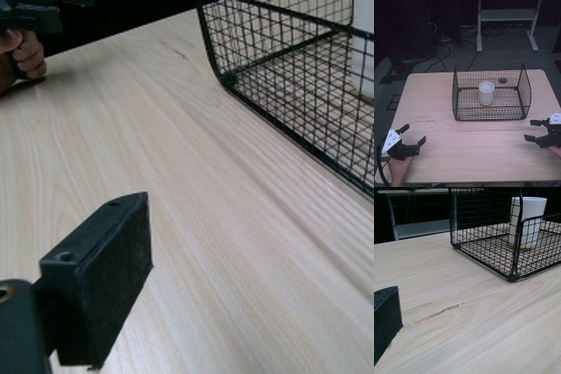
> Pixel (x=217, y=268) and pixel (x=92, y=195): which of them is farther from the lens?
pixel (x=92, y=195)
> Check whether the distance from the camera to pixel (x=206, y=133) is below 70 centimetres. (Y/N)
Y
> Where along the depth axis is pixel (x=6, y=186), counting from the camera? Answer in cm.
33.2
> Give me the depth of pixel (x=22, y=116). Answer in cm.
43.6
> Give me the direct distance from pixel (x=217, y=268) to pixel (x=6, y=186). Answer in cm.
22.2
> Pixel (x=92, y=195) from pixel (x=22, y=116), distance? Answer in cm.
20.7
